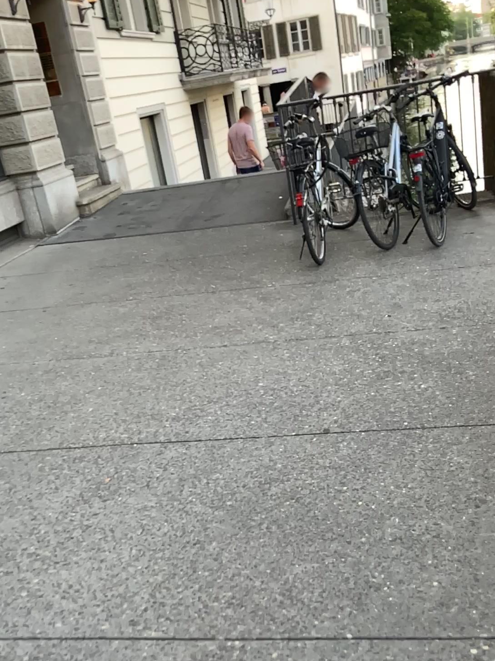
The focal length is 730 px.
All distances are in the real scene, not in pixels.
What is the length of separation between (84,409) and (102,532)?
1129 millimetres

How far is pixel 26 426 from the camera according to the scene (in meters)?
3.47

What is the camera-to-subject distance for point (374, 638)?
187cm

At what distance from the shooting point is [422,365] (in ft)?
11.3

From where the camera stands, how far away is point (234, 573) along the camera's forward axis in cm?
220

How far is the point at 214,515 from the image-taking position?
98.9 inches

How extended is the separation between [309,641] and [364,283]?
3.21m

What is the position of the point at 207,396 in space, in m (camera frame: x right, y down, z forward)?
(-0.19, 0.32, 3.49)

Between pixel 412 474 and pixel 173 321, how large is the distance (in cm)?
243

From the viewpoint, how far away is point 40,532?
2.57 m

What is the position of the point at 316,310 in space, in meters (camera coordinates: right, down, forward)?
(0.42, -0.12, 4.45)

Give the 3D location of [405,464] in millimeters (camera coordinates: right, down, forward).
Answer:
(578, 491, 2638)

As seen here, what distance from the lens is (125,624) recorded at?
2.06 metres

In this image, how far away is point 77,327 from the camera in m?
4.85

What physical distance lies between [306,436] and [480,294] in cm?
186

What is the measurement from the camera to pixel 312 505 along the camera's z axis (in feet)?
8.16
